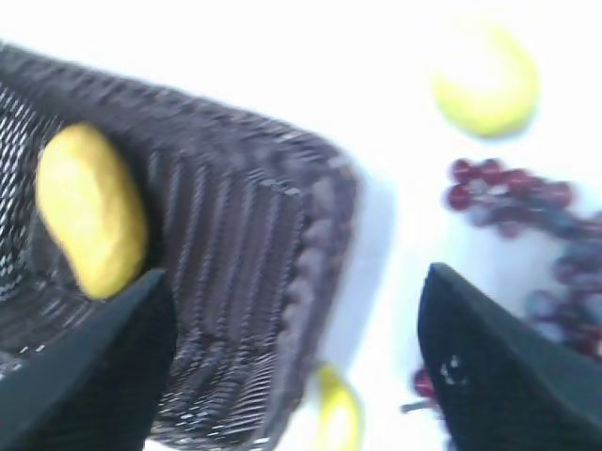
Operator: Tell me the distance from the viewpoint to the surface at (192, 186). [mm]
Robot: It's roughly 351mm from the lens.
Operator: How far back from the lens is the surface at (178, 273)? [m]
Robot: Maybe 0.36m.
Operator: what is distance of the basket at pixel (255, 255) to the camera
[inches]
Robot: It's 14in away.
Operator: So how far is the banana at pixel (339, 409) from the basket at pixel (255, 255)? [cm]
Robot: ~13cm
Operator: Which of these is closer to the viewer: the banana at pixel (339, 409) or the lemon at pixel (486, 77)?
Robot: The lemon is nearer.
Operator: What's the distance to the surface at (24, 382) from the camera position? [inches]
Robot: It's roughly 3in from the lens.
